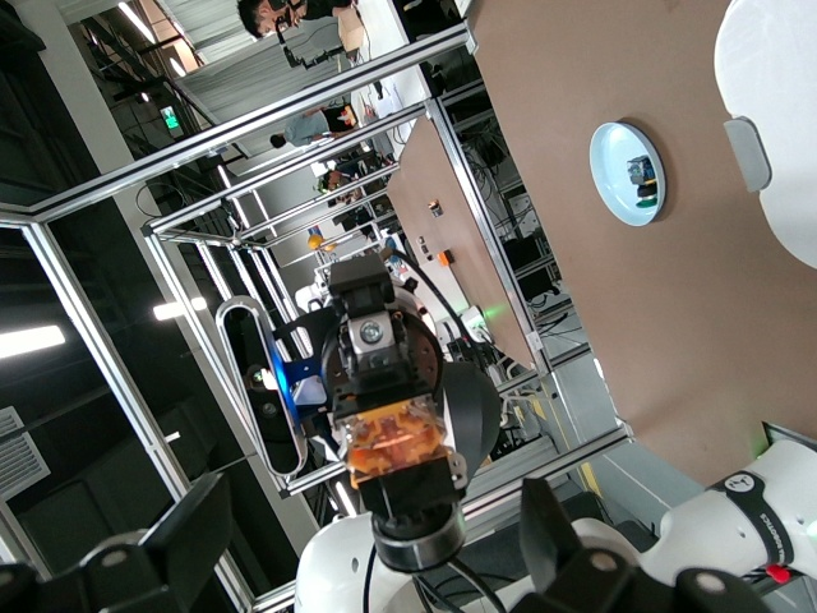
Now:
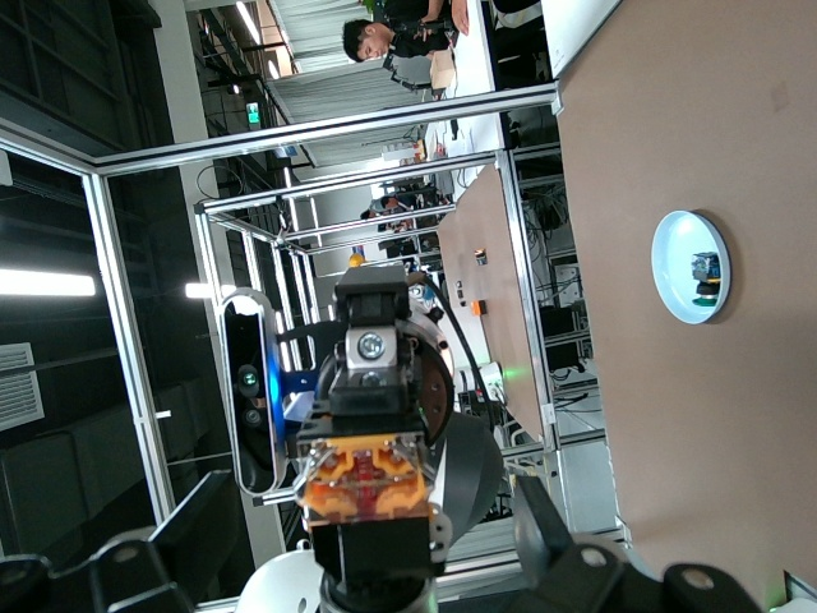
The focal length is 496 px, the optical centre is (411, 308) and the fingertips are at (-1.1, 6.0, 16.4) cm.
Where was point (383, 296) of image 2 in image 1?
[371, 288]
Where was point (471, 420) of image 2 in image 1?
[464, 366]
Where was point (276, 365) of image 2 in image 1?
[279, 360]
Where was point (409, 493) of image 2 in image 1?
[428, 442]
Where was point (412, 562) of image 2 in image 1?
[441, 492]
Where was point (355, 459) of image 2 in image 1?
[382, 424]
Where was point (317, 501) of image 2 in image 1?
[359, 463]
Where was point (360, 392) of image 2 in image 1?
[374, 372]
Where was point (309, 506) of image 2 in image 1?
[354, 467]
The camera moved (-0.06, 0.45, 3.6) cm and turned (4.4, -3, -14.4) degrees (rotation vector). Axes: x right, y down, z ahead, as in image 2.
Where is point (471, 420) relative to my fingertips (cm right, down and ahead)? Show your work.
Same point in image 1: (464, 366)
Lens distortion: small
Corrected for the turn = (464, 366) rotated by (-4.4, 3, 14.4) degrees = (470, 420)
Disparity in x = 470 - 471 = -1 px, too small to triangulate
Depth by eye ≈ 41.8 cm
Right of the camera = (x - centre x) × depth / focal length = (471 - 411) × 41.8 / 496 = 5.1 cm
Down from the camera = (y - centre y) × depth / focal length = (420 - 308) × 41.8 / 496 = 9.4 cm
From the fingertips = (right, down, depth) - fingertips = (5.1, 9.4, 41.8) - (-1.1, 6.0, 16.4) = (6.2, 3.4, 25.4) cm
Between the fingers? no
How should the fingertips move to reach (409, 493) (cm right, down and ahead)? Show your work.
Same point in image 1: (428, 442)
Lens distortion: small, but there's too little parallax to triangulate reliably
Depth by eye ≈ 17.1 cm
Right of the camera = (x - centre x) × depth / focal length = (409 - 411) × 17.1 / 496 = -0.1 cm
Down from the camera = (y - centre y) × depth / focal length = (493 - 308) × 17.1 / 496 = 6.4 cm
From the fingertips = (right, down, depth) - fingertips = (-0.1, 6.4, 17.1) - (-1.1, 6.0, 16.4) = (1.0, 0.4, 0.7) cm
Between the fingers? maybe
